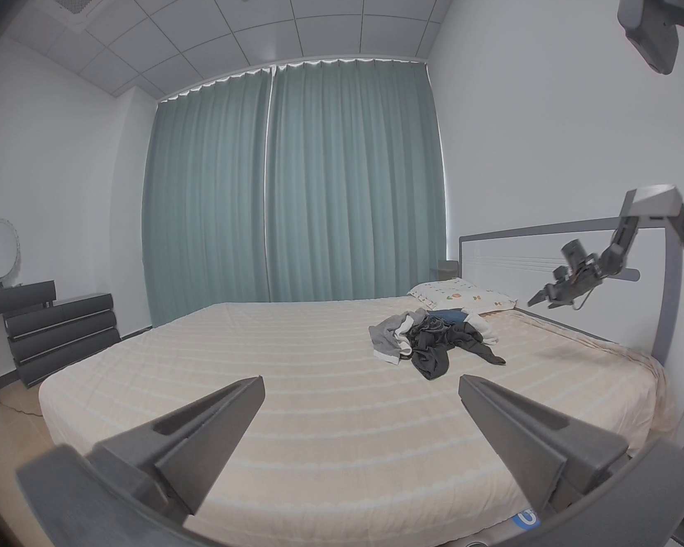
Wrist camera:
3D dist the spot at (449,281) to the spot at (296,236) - 137 cm
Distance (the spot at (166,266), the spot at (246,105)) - 194 cm
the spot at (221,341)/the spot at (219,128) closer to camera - the spot at (221,341)
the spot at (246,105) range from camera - 183 cm
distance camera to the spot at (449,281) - 153 cm
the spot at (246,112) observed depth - 184 cm
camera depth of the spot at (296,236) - 195 cm
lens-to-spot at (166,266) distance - 204 cm
